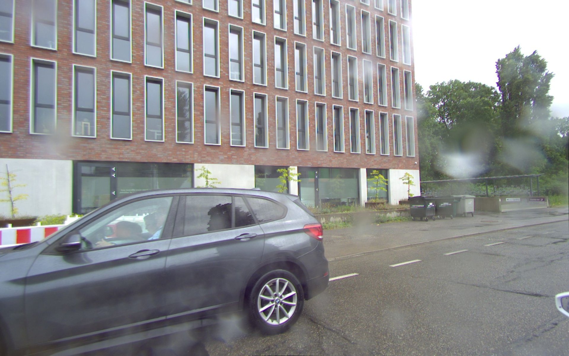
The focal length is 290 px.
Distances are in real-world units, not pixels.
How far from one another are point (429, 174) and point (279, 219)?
5589cm

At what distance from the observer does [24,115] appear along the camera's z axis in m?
11.4

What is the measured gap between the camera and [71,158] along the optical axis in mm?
12184

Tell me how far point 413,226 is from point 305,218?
33.6 feet

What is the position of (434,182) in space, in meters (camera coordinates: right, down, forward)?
(26.37, 0.43, 52.28)

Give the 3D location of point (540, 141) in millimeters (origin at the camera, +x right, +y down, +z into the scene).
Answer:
(46745, -6736, 53738)

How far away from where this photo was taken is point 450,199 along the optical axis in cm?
1675

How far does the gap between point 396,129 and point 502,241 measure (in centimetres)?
1476

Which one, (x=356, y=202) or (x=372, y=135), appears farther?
(x=372, y=135)

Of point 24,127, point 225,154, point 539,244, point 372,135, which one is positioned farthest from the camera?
point 372,135

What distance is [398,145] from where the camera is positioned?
2161cm

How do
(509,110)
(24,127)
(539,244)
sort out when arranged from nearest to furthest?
(539,244) < (24,127) < (509,110)

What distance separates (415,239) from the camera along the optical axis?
9.39 metres

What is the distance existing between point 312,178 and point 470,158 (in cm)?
4794

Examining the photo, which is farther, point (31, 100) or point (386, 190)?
point (386, 190)

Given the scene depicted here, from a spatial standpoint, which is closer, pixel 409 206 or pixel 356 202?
pixel 409 206

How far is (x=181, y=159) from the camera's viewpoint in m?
14.1

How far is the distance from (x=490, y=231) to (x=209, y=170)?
1164 centimetres

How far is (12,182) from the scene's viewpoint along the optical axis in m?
11.2

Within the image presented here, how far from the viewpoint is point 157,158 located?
13631mm

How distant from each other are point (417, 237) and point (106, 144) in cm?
1291

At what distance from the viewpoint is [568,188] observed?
6261cm

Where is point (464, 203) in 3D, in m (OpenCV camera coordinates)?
(11.09, 1.43, 18.16)
